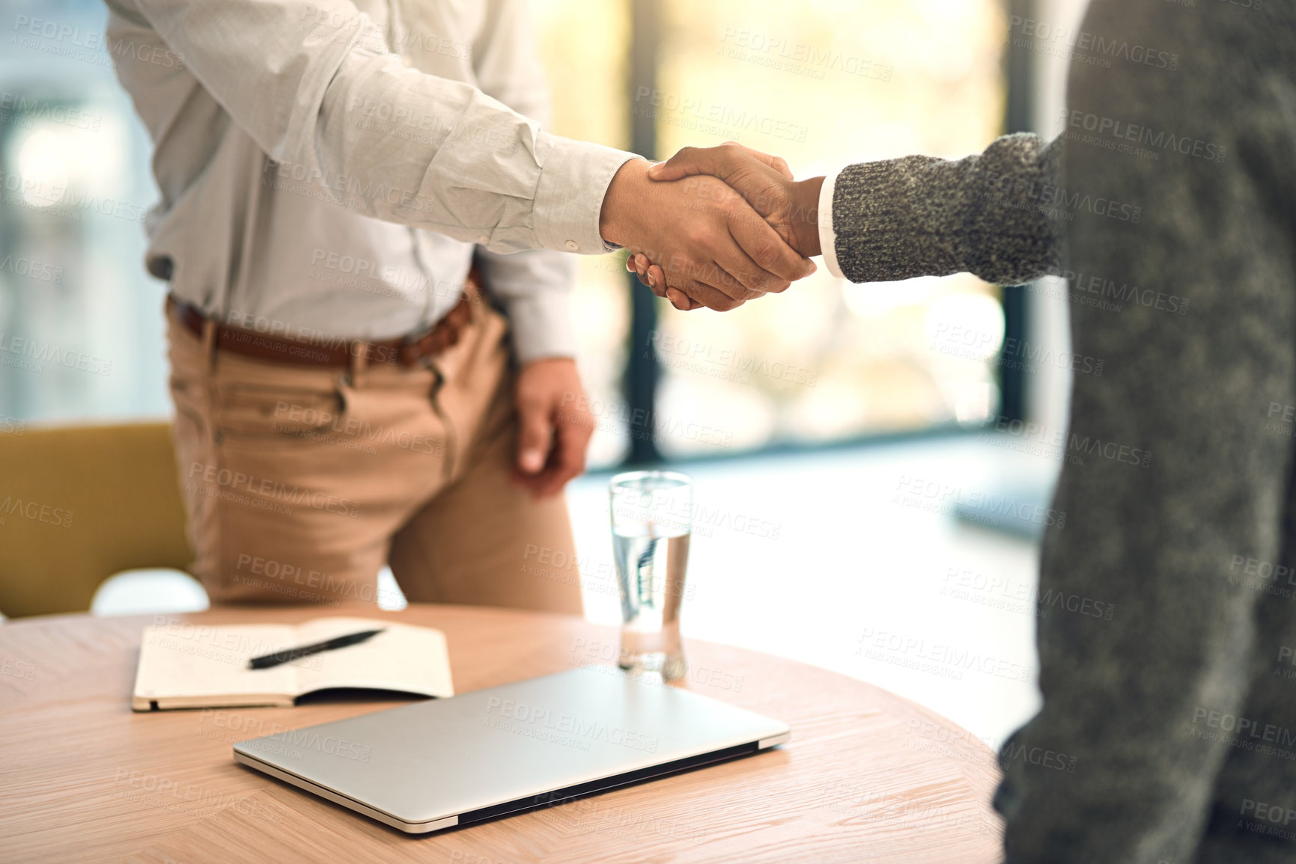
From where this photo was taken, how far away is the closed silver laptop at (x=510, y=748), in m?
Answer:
1.15 m.
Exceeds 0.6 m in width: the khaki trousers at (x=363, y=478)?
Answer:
No.
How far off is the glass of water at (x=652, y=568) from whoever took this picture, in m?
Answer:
1.30 m.
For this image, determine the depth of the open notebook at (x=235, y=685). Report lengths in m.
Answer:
1.28 m.
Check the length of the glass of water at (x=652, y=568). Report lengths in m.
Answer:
0.15 m.
